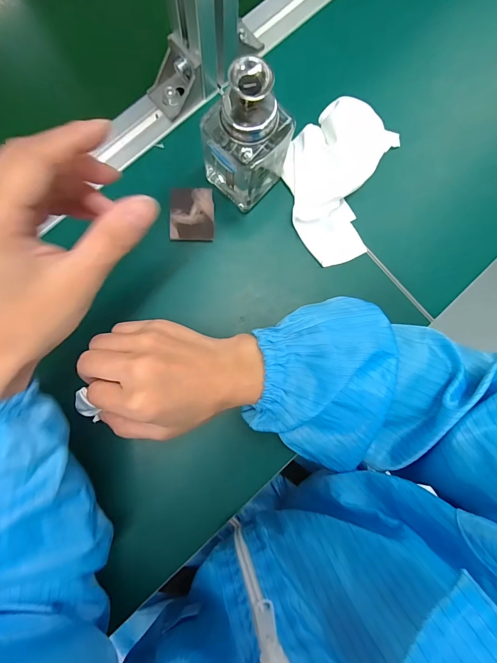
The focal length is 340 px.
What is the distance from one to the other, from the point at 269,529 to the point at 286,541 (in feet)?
0.061

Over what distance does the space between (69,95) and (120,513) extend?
2.381 feet

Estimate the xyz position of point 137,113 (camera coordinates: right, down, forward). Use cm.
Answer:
(-10.3, -20.2, 31.3)

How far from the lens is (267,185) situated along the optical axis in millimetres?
315

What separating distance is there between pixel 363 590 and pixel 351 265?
246mm

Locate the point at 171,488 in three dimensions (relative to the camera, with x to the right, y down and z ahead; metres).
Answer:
(-0.072, 0.145, 0.312)

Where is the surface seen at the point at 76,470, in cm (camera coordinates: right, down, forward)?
(-11.9, 9.6, 23.4)

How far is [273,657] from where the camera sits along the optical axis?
15.7cm

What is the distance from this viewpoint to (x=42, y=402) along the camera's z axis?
217 mm

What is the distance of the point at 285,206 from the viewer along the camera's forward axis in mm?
314

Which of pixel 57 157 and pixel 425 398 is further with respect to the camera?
pixel 425 398

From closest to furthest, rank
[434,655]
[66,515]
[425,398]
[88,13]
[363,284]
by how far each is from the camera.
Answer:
[434,655] → [66,515] → [425,398] → [363,284] → [88,13]

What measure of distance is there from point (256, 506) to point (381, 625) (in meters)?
0.194

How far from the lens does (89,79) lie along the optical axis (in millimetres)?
643

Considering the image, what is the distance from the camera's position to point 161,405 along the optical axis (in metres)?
0.215

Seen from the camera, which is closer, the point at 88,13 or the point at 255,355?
the point at 255,355

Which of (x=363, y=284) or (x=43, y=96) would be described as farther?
(x=43, y=96)

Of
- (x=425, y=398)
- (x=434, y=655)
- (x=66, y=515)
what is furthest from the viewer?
(x=425, y=398)

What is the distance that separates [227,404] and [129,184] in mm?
218

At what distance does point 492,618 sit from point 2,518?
23.9 centimetres

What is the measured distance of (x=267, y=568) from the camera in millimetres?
211

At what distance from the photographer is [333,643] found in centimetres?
17.4

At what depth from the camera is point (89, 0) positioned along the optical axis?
1.872 ft
